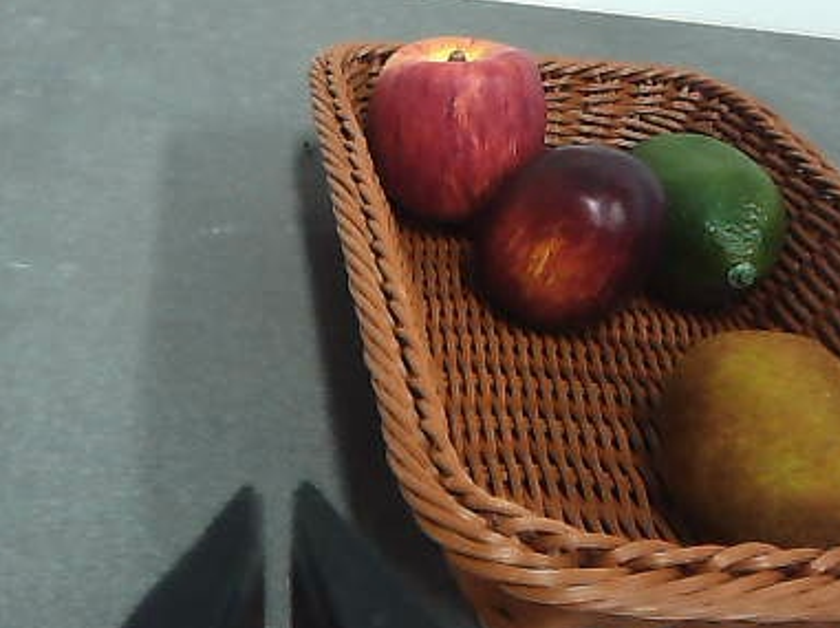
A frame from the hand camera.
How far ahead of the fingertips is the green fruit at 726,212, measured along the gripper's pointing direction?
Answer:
0.229 meters
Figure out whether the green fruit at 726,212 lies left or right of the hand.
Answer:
right
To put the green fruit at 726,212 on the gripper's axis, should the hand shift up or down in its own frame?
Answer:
down
